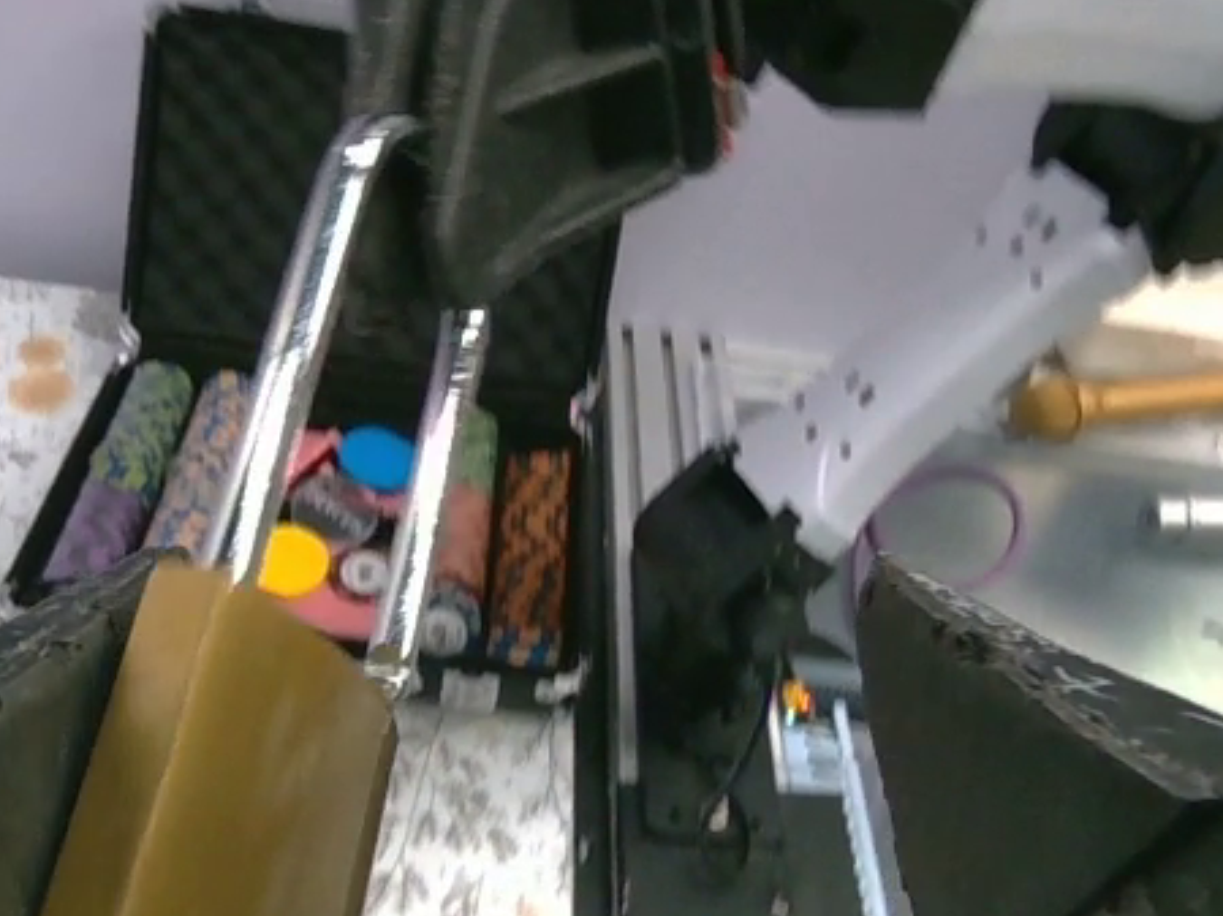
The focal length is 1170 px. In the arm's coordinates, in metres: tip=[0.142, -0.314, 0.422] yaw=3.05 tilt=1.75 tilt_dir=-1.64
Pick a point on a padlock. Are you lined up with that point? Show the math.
Padlock: at (202, 830)
Where the gripper would land if it went straight down: below the image
Error right in the image ~ -0.030 m
Error up in the image ~ -0.042 m, after correcting for the viewing angle (in raw pixels, the point is above the landing spot)
Image right, in the arm's axes = (cos(yaw), sin(yaw)) = (cos(3.05), sin(3.05)) = (-0.996, 0.091)
Image up, in the arm's axes = (-sin(yaw), cos(yaw)) = (-0.091, -0.996)
Move = error right * image right + error up * image up = -0.030 * (-0.996, 0.091) + (-0.042) * (-0.091, -0.996) = (0.034, 0.039) m
New position = tip + move = (0.142, -0.314) + (0.034, 0.039) = (0.176, -0.275) m
Distance to move = sqrt(0.034**2 + 0.039**2) = 0.052 m
Lined up (within 0.02 m)? 0.052 >= 0.02, so no
